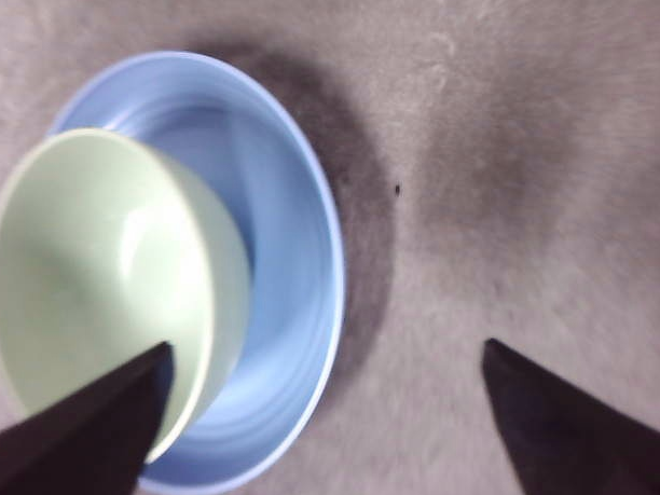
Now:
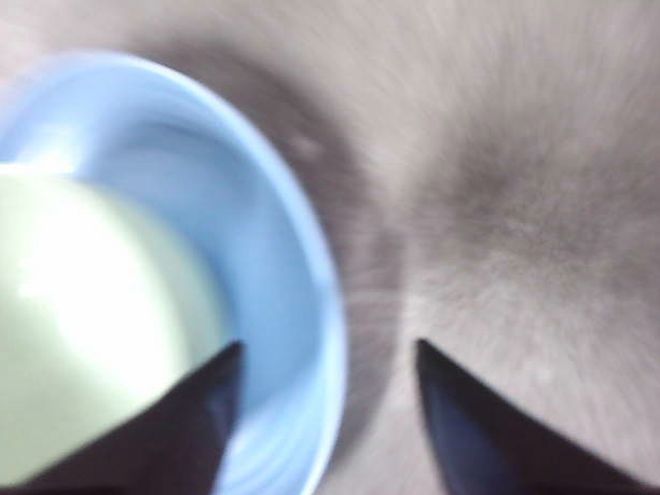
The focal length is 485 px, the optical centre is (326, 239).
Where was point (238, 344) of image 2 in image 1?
on the gripper
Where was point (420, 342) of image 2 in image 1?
on the gripper
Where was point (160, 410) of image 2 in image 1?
on the gripper
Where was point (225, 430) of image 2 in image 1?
on the gripper
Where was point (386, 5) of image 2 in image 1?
out of view
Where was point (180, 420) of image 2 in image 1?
on the gripper
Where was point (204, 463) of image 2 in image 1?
on the gripper
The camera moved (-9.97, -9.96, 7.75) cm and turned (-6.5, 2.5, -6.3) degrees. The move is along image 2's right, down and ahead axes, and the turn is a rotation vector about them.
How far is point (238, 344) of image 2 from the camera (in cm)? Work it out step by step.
Match in image 1: it moves with the camera, so can't triangulate
Depth by eye ≈ 11.9 cm
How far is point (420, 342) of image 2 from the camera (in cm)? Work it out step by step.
Match in image 1: it moves with the camera, so can't triangulate
Depth by eye ≈ 11.8 cm
